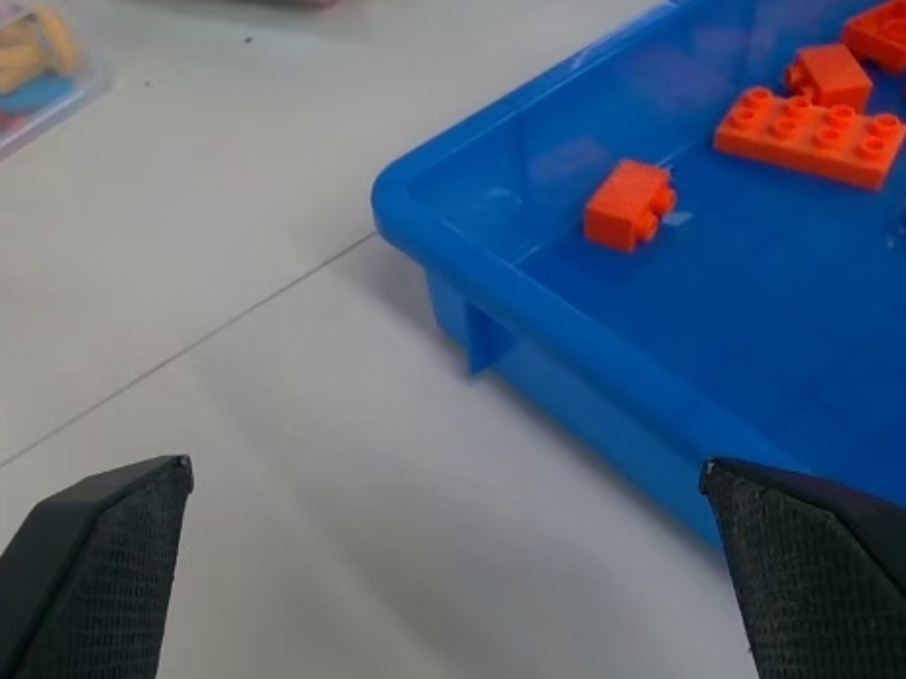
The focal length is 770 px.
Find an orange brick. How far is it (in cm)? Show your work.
Position in the image: (846, 146)
Endpoints: (730, 115), (894, 155)
Apparent size = √((894 - 730)² + (155 - 115)²) = 169 px
Physical size ≈ 5.8 cm
Depth = focal length · physical size / apparent size = 770 · 5.8 / 169 = 26.4 cm
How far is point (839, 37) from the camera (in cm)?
32.3
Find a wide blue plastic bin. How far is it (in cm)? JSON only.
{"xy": [790, 328], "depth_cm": 24.0}
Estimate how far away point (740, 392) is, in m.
0.228
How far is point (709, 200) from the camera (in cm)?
28.0
